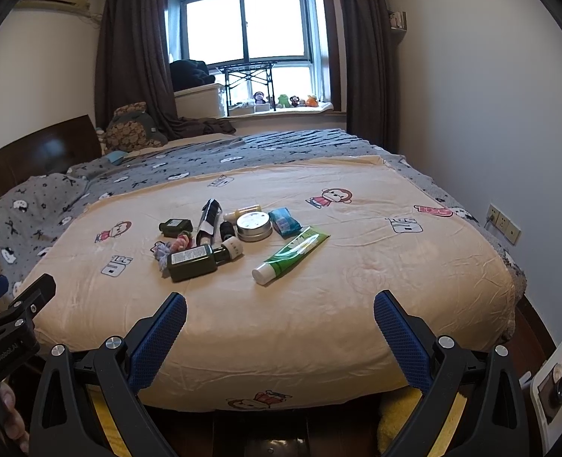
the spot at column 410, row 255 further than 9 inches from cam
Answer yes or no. Yes.
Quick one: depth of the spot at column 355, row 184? The camera is 23.9 inches from the spot at column 355, row 184.
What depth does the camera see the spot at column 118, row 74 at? Around 49.4 inches.
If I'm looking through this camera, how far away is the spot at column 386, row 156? 30.8 inches, roughly.
